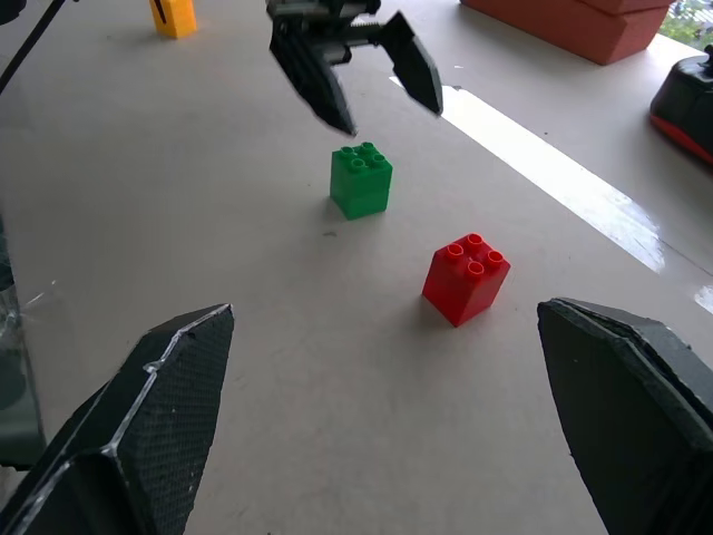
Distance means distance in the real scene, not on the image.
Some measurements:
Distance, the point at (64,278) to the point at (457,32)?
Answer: 51.6 centimetres
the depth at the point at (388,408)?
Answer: 21.3 centimetres
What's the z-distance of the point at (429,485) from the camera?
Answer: 19.0 centimetres
